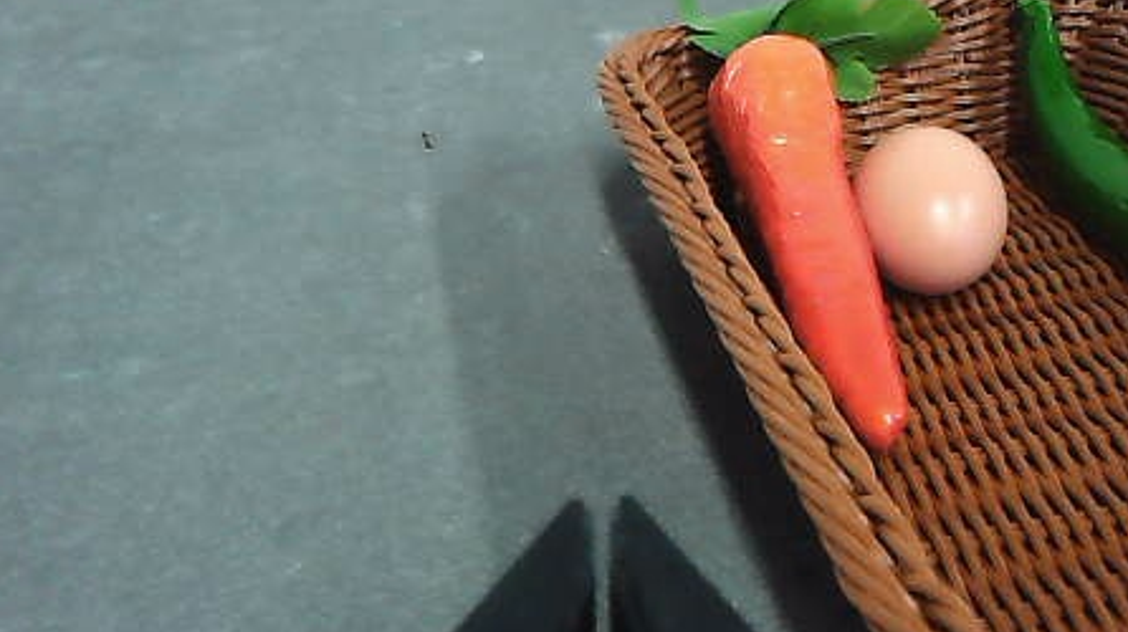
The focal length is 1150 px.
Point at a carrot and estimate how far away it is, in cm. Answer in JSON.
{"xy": [772, 102], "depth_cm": 34.1}
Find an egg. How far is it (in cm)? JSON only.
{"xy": [929, 188], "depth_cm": 32.6}
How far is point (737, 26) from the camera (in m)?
0.384
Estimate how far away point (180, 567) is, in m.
0.289
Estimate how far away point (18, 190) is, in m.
0.469
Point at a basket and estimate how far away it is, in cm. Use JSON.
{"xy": [1116, 554], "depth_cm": 25.9}
